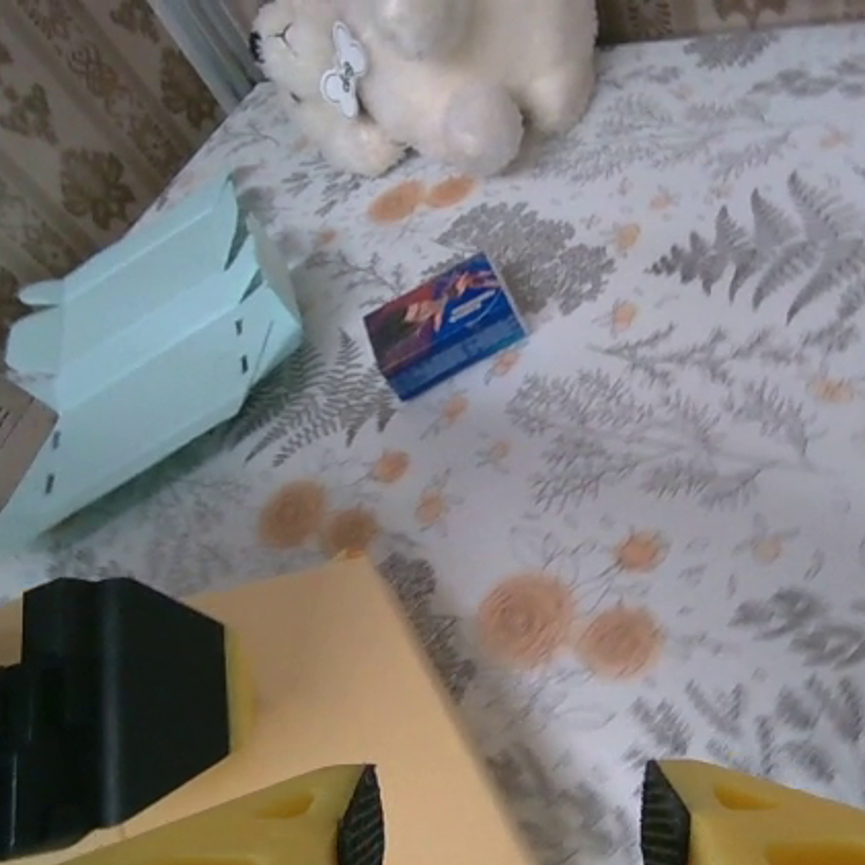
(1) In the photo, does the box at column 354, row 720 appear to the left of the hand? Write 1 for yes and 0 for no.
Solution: 1
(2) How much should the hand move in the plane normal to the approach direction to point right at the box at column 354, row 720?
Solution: 4.9 cm to the left / 10.7 cm down
